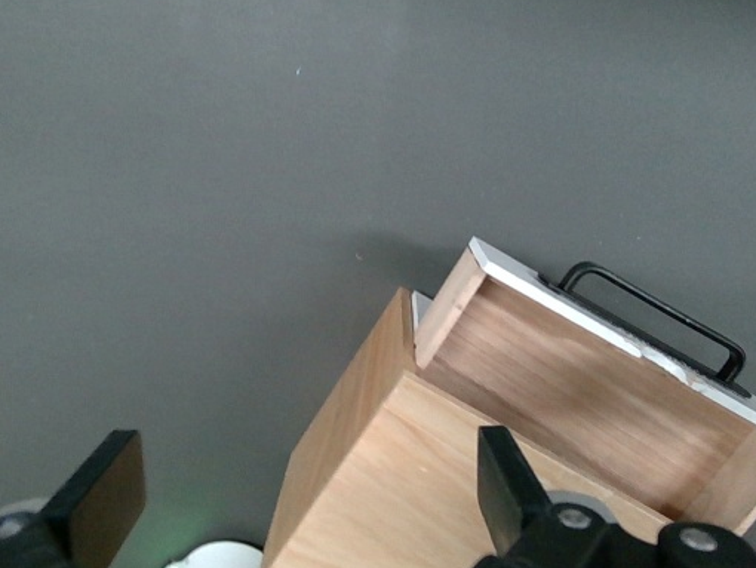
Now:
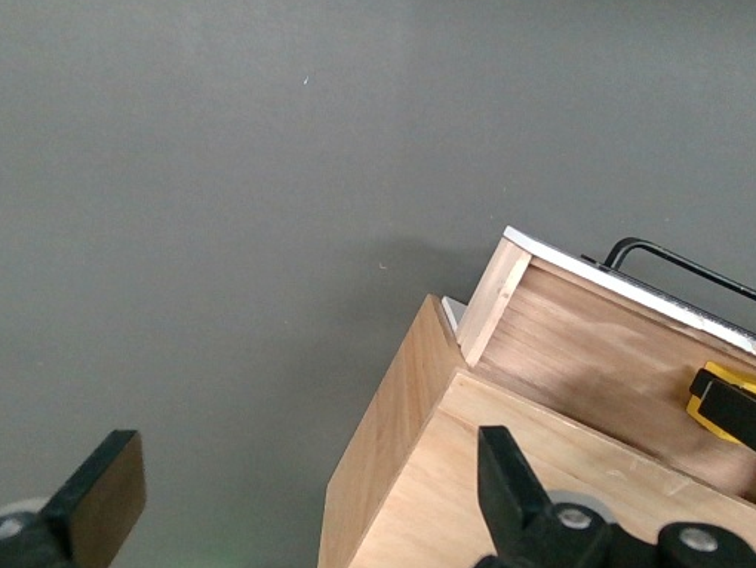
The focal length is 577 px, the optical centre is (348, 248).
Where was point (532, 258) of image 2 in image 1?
[487, 276]
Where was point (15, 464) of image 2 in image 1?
[3, 406]
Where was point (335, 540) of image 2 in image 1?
[287, 509]
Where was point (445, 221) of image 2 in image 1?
[422, 219]
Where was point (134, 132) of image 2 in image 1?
[128, 106]
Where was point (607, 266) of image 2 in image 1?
[560, 288]
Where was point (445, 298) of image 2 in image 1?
[415, 294]
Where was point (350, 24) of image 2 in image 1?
[346, 18]
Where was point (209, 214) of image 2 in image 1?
[197, 191]
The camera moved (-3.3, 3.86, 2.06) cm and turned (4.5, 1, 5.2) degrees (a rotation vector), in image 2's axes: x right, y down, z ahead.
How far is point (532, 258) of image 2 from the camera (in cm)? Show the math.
Match in image 1: (487, 276)
Lens distortion: small
With the camera's turn undone = (487, 276) rotated by (-4.5, -1, -5.2) degrees = (481, 309)
Shift in x = 481 - 532 = -51 px
Pixels from centre = 481 - 348 = 133 px
Depth = (focal length × move right - pixels from centre × move ahead) / shift = (577 × (-3.3) - 133 × 2.06) / (-51) = (-1904.1 - 273.98) / (-51) = -2178.08 / (-51) = 42.7 cm
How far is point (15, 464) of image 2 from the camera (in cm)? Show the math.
Match in image 1: (3, 406)
Lens distortion: small
With the camera's turn undone = (3, 406) rotated by (-4.5, -1, -5.2) degrees = (-2, 490)
Shift in y = 490 - 464 = 26 px
Pixels from centre = 490 - 248 = 242 px
Depth = (focal length × move down - pixels from centre × move ahead) / shift = (577 × 3.86 - 242 × 2.06) / 26 = (2227.22 - 498.52) / 26 = 1728.7 / 26 = 66.5 cm
